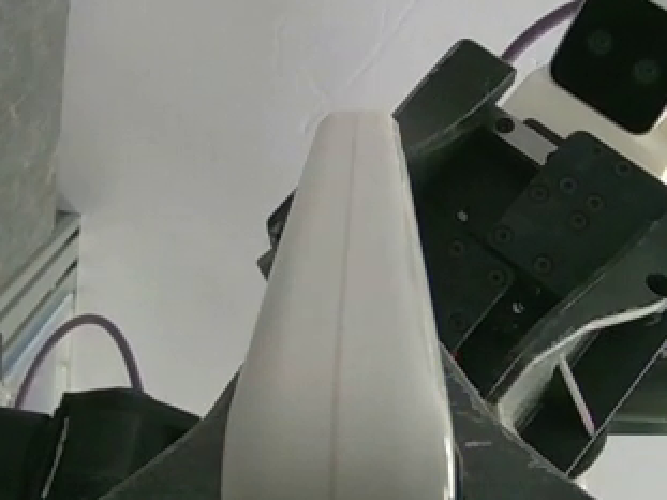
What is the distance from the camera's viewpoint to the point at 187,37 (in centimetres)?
75.6

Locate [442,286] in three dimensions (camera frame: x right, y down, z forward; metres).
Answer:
(0.033, 0.011, 0.278)

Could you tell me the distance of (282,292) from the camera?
0.093 meters

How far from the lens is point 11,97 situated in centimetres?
60.0

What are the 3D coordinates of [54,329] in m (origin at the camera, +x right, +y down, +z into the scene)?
(-0.237, 0.067, 0.796)

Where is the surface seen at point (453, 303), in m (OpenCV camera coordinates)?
(0.036, 0.016, 0.275)

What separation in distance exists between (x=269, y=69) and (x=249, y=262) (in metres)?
0.173

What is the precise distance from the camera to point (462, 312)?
273 millimetres

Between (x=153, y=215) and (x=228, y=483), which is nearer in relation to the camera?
(x=228, y=483)

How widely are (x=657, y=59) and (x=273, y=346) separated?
0.807ft

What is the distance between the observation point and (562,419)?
255 mm

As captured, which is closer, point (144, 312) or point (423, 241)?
point (423, 241)

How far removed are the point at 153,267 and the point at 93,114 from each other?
5.65 inches

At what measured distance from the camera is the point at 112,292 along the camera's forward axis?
0.839 metres

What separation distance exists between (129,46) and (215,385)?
1.040 ft

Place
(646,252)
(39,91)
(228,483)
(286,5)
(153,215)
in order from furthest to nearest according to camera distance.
(153,215), (286,5), (39,91), (646,252), (228,483)

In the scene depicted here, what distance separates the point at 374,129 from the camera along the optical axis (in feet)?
0.494

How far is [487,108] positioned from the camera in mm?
284

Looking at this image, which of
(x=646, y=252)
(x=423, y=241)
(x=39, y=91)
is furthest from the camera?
(x=39, y=91)

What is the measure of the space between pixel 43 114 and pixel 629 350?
52.1 cm

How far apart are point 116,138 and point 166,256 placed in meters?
0.112

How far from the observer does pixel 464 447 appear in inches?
3.83
